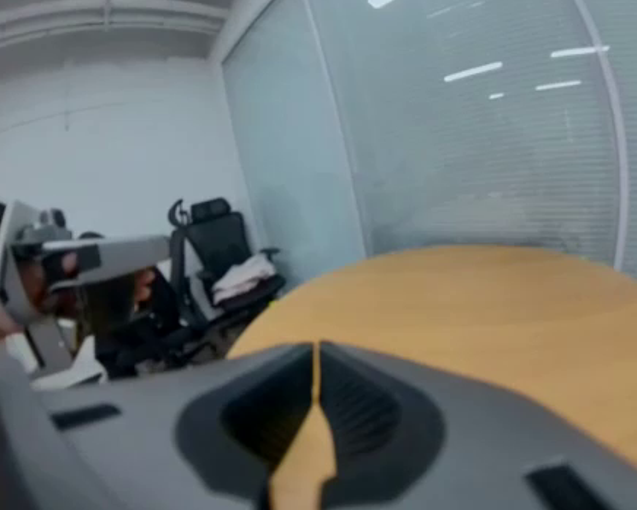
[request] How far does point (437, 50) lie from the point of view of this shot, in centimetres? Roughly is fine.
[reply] 55 cm
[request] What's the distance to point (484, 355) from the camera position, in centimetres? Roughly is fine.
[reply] 30 cm
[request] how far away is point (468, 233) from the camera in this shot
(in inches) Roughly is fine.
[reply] 30 in
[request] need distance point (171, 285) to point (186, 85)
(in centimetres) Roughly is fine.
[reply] 180 cm
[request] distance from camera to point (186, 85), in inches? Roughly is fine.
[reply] 59 in
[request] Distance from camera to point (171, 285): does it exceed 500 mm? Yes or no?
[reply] yes
